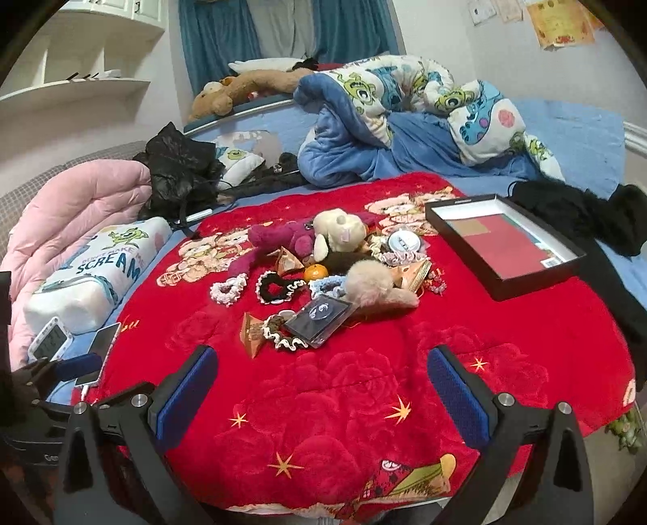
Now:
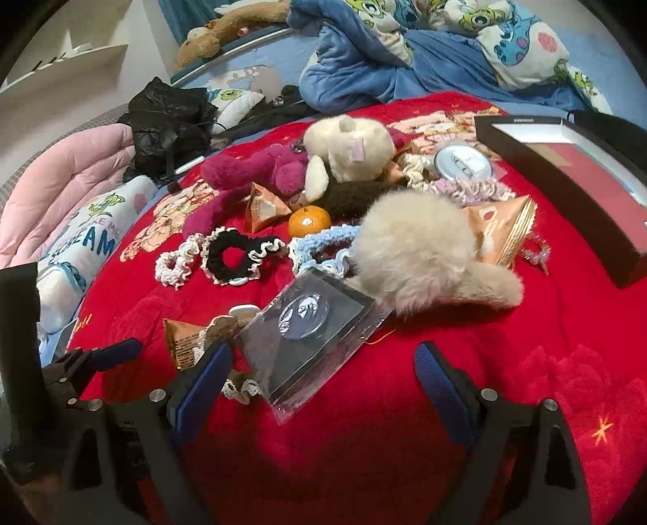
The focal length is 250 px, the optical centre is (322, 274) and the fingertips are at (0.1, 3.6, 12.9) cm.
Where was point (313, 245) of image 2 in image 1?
[321, 284]
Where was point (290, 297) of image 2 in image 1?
[313, 305]
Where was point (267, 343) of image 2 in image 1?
[303, 322]
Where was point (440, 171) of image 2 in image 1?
[389, 247]
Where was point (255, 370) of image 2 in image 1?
[298, 334]
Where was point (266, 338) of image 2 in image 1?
[302, 321]
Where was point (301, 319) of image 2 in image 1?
[321, 312]
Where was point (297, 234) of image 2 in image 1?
[310, 278]
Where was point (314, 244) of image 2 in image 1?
[321, 284]
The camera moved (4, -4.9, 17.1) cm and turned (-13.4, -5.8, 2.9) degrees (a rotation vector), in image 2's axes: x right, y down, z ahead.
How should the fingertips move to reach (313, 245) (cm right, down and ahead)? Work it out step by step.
In image 1: (321, 284)
Lens distortion: small
Corrected for the turn = (321, 284) rotated by (13.4, 5.8, -2.9) degrees = (346, 224)
Disparity in x = 346 - 313 = 33 px
Pixels from centre = 346 - 322 = 24 px
Depth = (focal length × move right - pixels from centre × move ahead) / disparity = (250 × 4 - 24 × 17.1) / 33 = (1000 - 410.4) / 33 = 589.6 / 33 = 17.9 cm
Right of the camera = (x - centre x) × depth / focal length = (313 - 322) × 17.9 / 250 = -0.6 cm
Down from the camera = (y - centre y) × depth / focal length = (245 - 274) × 17.9 / 250 = -2.1 cm
Offset = (right, down, depth) - fingertips = (-0.6, -2.1, 17.9) - (0.1, 3.6, 12.9) = (-0.7, -5.7, 5.0) cm
Between the fingers? no
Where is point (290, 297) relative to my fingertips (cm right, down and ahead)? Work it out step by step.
In image 1: (313, 305)
Lens distortion: small
Corrected for the turn = (313, 305) rotated by (13.4, 5.8, -2.9) degrees = (339, 246)
Disparity in y = 246 - 297 = -51 px
Pixels from centre = 246 - 274 = -28 px
Depth = (focal length × move down - pixels from centre × move ahead) / disparity = (250 × (-4.9) - (-28) × 17.1) / (-51) = (-1225 - (-478.8)) / (-51) = -746.2 / (-51) = 14.6 cm
Right of the camera = (x - centre x) × depth / focal length = (290 - 322) × 14.6 / 250 = -1.9 cm
Down from the camera = (y - centre y) × depth / focal length = (297 - 274) × 14.6 / 250 = 1.3 cm
Offset = (right, down, depth) - fingertips = (-1.9, 1.3, 14.6) - (0.1, 3.6, 12.9) = (-2.0, -2.3, 1.7) cm
Between the fingers? no
